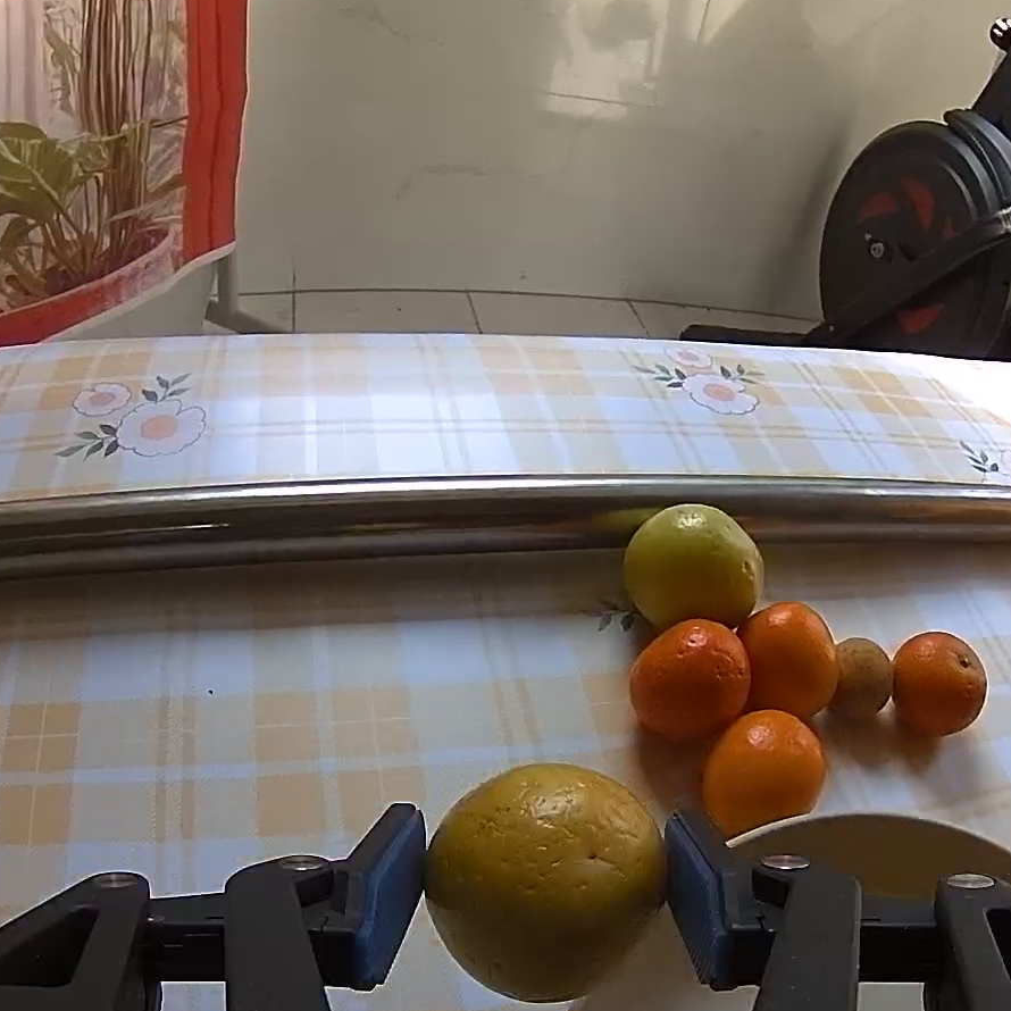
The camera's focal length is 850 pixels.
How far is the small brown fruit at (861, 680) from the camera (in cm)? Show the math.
Actual size: about 2.7 cm
Opposite edges: (857, 718), (867, 638)
Size in pixels = sqrt((867 - 857)^2 + (718 - 638)^2) = 81 px
Depth = focal length * actual size / size in pixels = 850 * 2.7 / 81 = 28.3 cm
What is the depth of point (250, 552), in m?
0.266
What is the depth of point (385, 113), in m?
1.082
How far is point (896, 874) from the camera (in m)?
0.225
